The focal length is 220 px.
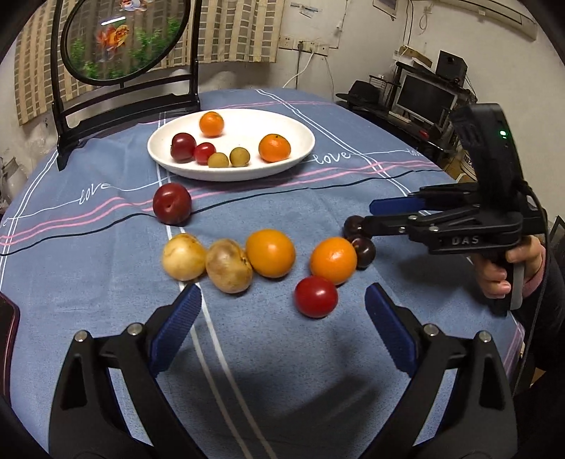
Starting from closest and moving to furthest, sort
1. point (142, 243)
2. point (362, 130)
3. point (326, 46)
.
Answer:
point (142, 243) → point (362, 130) → point (326, 46)

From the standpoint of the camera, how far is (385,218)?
170 mm

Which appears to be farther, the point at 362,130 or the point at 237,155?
the point at 362,130

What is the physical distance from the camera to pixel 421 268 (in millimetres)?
197

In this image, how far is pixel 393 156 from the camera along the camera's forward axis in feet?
1.220

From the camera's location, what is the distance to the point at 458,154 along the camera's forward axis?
1.025 meters

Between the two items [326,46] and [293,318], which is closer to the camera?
[293,318]

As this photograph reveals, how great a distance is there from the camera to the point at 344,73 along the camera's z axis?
1172mm

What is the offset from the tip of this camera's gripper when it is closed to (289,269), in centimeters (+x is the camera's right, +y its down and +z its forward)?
(0.6, 0.0, 3.6)

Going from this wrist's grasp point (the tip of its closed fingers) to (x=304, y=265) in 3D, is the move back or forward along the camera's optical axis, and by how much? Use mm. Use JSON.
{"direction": "forward", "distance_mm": 58}

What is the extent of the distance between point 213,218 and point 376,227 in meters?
0.158

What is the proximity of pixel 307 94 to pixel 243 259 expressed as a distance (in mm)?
660

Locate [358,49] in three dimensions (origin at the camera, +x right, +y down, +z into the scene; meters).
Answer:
(0.520, -1.190, 1.059)

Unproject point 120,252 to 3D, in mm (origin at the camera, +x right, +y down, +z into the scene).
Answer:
(-155, 28, 164)

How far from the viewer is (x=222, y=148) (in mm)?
315

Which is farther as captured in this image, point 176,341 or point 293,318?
point 293,318

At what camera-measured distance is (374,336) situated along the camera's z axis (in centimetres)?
14.3

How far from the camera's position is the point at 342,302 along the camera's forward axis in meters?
0.163

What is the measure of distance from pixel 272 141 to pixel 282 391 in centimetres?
27.2

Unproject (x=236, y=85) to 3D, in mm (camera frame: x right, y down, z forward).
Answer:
(-249, -751, 991)

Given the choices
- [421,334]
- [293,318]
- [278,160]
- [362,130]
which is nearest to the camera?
[421,334]

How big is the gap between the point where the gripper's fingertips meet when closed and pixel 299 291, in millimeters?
22

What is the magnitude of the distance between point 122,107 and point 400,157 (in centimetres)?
61.0

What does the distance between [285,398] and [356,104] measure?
1367mm

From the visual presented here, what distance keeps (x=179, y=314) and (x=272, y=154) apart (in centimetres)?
23.5

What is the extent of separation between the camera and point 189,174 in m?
0.225

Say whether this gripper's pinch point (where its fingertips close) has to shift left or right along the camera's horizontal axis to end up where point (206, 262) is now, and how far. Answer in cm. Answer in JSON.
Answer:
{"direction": "left", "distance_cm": 5.3}
